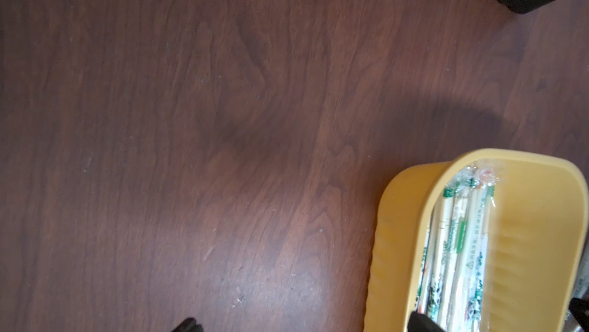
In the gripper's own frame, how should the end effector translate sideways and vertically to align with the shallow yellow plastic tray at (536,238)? 20.8 cm right, 3.3 cm down
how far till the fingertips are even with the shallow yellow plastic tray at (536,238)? 9.8 cm
